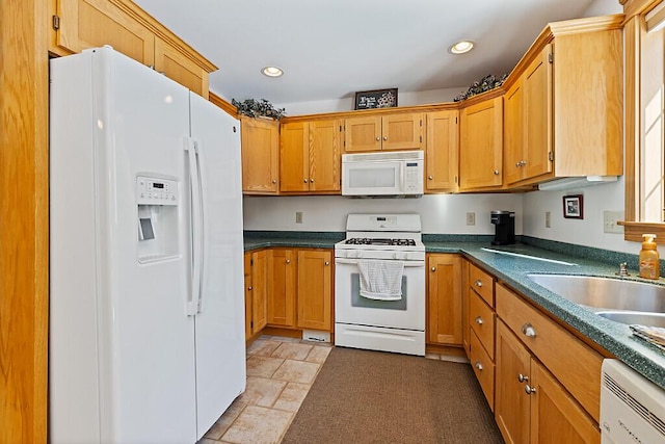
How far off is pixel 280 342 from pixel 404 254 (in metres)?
1.40

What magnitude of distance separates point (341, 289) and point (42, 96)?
2.16m

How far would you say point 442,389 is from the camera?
2.01 m

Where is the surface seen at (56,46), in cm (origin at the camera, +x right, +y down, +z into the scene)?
(-103, -65, 112)

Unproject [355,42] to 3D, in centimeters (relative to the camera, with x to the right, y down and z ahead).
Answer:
(16, -127, 212)

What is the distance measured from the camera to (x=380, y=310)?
252 centimetres

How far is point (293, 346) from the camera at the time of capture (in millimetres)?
2670

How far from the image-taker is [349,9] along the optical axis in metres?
1.79

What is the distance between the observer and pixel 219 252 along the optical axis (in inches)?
62.2

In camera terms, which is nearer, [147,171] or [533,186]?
[147,171]

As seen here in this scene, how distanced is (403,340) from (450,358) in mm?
396

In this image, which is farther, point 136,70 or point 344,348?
point 344,348

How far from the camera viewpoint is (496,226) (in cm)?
266

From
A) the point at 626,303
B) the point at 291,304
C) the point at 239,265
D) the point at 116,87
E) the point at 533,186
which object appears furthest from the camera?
the point at 291,304

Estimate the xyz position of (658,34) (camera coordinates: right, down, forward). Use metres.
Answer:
(1.50, -0.86, 1.38)

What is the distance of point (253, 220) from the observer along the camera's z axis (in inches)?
136

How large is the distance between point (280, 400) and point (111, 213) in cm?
150

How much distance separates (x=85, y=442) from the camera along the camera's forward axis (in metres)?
1.05

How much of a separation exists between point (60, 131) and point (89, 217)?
34 centimetres

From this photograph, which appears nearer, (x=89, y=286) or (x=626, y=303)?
(x=89, y=286)

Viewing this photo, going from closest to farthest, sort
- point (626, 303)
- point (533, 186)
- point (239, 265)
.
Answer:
point (626, 303) < point (239, 265) < point (533, 186)

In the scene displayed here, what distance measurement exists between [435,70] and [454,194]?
1141 millimetres

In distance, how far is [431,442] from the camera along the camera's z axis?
1548 mm
